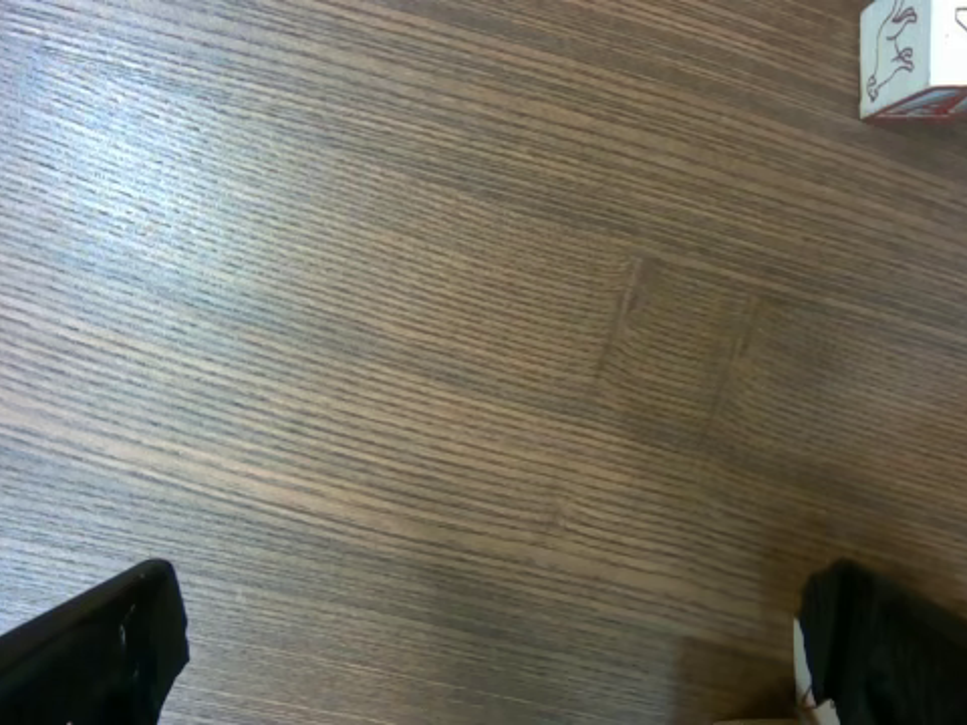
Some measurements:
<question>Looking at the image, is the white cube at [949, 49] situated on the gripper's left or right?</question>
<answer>right</answer>
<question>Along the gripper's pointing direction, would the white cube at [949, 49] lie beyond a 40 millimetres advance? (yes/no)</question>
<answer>yes</answer>
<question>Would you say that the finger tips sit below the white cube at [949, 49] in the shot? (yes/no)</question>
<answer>yes</answer>
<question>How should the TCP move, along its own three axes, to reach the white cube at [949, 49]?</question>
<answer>110 millimetres to the right; 72 millimetres up; 108 millimetres forward</answer>
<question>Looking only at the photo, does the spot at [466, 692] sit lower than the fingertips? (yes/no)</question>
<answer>yes</answer>
